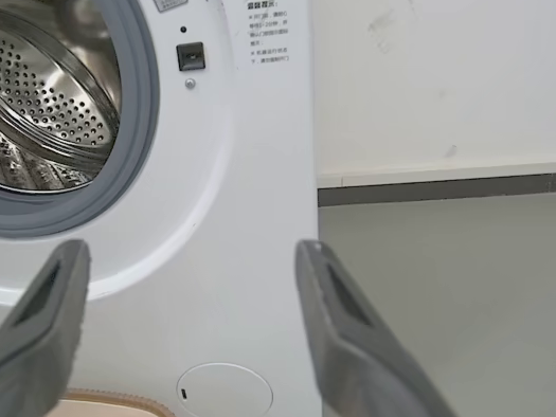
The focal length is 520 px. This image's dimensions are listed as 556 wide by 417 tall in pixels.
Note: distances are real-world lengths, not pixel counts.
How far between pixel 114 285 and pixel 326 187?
2.230 ft

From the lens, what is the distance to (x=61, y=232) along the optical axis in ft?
1.711

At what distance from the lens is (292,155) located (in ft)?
1.504

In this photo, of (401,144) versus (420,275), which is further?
(401,144)

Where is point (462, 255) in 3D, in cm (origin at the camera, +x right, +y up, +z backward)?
(31.9, -8.5, -99.0)

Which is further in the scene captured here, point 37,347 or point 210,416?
point 210,416

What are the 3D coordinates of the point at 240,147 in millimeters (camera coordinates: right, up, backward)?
(-33, 52, -454)

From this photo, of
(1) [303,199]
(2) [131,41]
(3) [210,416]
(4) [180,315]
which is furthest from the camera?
(3) [210,416]

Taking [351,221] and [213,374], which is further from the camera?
[351,221]

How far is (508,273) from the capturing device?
940 millimetres

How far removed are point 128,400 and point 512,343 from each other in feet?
1.834

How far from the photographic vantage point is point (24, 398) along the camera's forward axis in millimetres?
73

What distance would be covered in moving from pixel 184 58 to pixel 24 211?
9.94 inches

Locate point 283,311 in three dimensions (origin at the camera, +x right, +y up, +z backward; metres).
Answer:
(0.004, -0.108, -0.548)

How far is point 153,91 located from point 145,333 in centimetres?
27.2

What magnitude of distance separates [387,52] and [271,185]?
64.7 cm

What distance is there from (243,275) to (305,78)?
0.670 ft

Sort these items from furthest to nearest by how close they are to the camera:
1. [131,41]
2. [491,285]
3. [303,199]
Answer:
1. [491,285]
2. [303,199]
3. [131,41]

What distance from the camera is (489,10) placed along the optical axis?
3.271 feet

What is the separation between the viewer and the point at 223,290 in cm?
53.3

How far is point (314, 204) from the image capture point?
48.6 cm

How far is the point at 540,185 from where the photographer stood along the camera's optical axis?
3.761 ft

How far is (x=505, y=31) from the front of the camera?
101.3 cm
